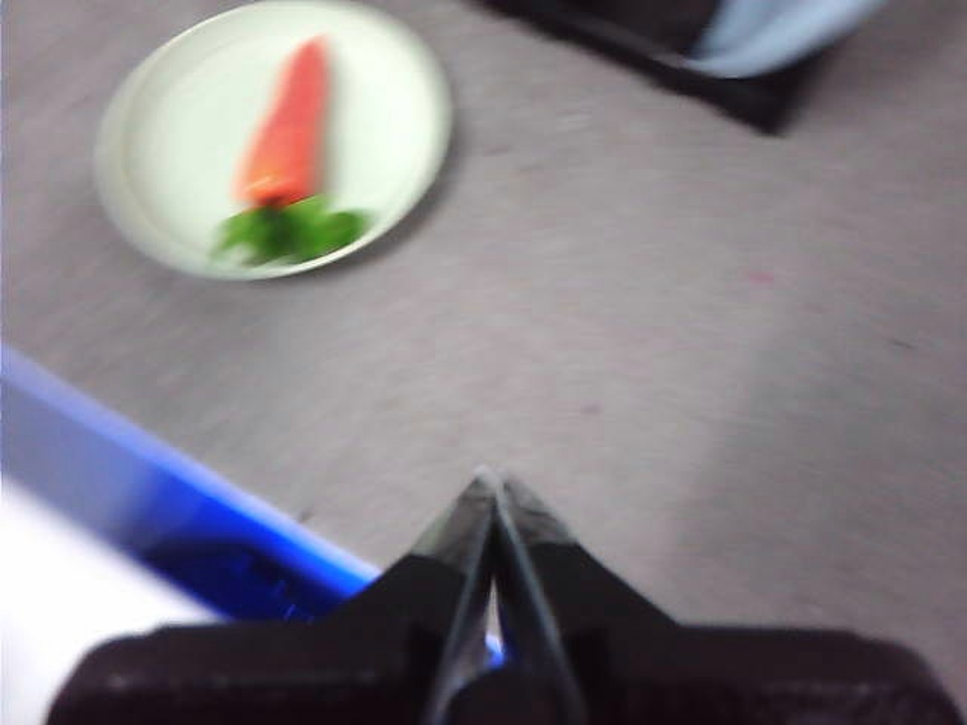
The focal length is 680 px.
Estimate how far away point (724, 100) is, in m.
0.447
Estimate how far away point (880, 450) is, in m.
0.374
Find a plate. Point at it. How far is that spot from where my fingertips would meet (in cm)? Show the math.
Where the fingertips would meet: at (494, 491), depth ≈ 13.4 cm
Plate: at (179, 124), depth ≈ 44.4 cm
Forward = object depth - fingertip depth = 44.4 - 13.4 = 31.0 cm
Right of the fingertips ≈ -20.5 cm
Down from the fingertips ≈ -17.9 cm
Straight-line distance = sqrt(forward^2 + right^2 + down^2) = sqrt(31.0^2 + (-20.5)^2 + (-17.9)^2) = 41.3 cm
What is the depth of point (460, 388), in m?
0.384
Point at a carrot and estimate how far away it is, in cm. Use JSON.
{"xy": [277, 177], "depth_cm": 38.7}
